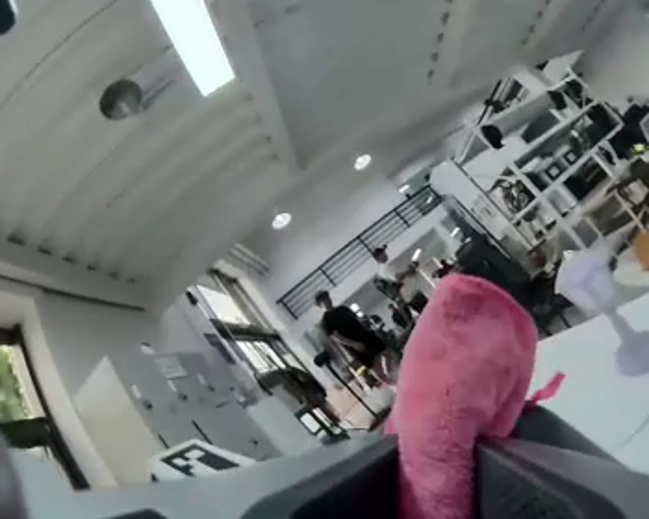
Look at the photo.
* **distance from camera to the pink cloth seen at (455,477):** 0.2 ft
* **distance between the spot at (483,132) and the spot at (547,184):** 2.7 ft
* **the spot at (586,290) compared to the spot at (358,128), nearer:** the spot at (586,290)
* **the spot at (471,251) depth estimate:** 5.4 ft
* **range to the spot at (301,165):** 9.5 ft
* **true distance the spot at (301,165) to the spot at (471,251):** 6.3 ft
